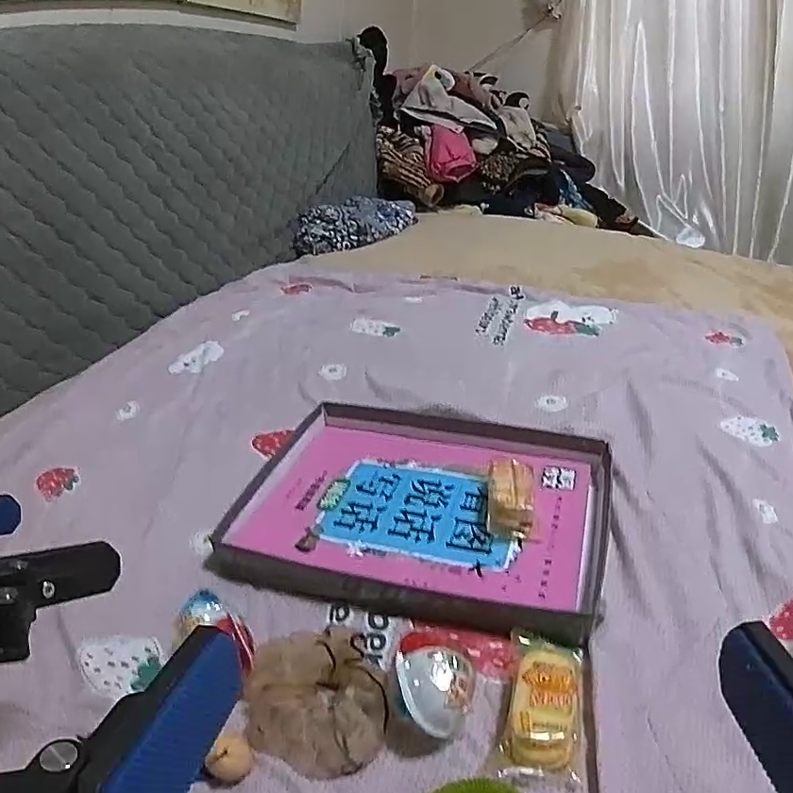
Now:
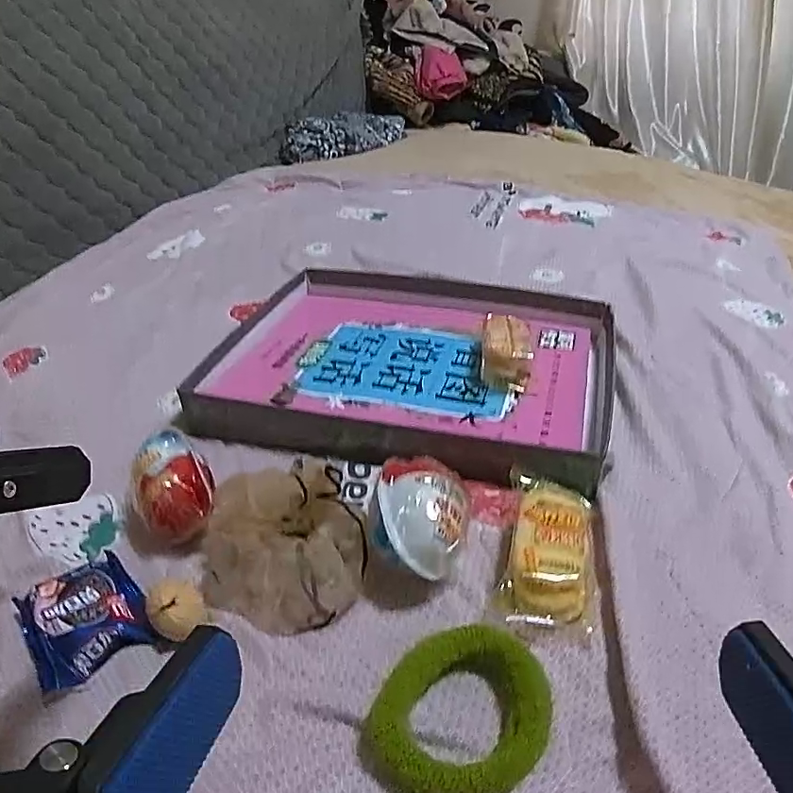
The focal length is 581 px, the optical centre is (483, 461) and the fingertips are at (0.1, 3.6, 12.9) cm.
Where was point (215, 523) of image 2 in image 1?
[257, 685]
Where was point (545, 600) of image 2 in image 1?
[537, 755]
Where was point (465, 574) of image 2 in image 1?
[472, 727]
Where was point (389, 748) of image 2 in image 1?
out of view
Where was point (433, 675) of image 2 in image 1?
out of view
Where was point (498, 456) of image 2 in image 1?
[502, 610]
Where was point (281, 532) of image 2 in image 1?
[314, 689]
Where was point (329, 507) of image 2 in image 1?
[353, 673]
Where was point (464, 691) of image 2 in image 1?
out of view
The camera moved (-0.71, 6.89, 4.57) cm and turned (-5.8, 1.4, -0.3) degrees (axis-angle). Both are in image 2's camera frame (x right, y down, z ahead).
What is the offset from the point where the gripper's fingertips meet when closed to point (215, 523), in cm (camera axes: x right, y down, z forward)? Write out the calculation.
Same point in image 1: (257, 685)
Lens distortion: too large to triangulate
Estimated depth: about 27.1 cm
Right of the camera: about -13.6 cm
Down from the camera: about 3.1 cm
Offset = (right, down, depth) - fingertips = (-13.6, 3.1, 27.1) - (0.1, 3.6, 12.9) = (-13.7, -0.5, 14.2) cm
Between the fingers? no
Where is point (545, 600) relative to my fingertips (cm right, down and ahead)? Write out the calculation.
Same point in image 1: (537, 755)
Lens distortion: too large to triangulate
Estimated depth: about 26.4 cm
Right of the camera: about 2.8 cm
Down from the camera: about 6.5 cm
Offset = (right, down, depth) - fingertips = (2.8, 6.5, 26.4) - (0.1, 3.6, 12.9) = (2.7, 2.9, 13.5) cm
Between the fingers? no
